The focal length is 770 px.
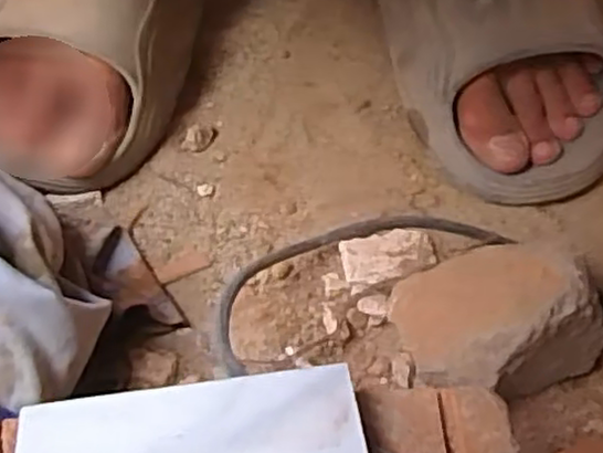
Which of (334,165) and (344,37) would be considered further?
(344,37)

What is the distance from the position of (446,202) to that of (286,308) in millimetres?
107

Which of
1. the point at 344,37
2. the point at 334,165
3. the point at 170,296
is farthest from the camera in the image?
the point at 344,37

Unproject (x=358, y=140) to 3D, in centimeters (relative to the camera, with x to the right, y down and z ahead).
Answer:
(3.3, -4.9, 44.4)

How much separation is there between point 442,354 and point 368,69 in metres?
0.210

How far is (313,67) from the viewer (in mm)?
470

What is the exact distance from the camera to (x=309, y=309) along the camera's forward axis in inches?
15.14

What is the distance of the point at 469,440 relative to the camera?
0.256m

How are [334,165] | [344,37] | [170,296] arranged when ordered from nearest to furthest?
[170,296]
[334,165]
[344,37]

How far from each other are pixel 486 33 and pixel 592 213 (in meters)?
0.113

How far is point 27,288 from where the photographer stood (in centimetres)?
28.9

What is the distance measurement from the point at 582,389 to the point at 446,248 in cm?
9.5

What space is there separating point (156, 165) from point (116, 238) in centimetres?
5.4

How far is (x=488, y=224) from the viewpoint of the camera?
1.335ft

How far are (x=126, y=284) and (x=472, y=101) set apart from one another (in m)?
0.207

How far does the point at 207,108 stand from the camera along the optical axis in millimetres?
453

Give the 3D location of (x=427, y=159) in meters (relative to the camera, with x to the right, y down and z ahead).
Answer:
(0.071, -0.038, 0.433)

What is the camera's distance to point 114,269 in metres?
0.394

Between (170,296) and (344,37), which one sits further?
(344,37)

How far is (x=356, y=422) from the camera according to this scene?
0.242 meters

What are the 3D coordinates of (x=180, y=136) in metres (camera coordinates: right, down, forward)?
(-0.070, -0.052, 0.442)

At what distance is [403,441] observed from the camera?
0.253m

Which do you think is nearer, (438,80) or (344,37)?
(438,80)
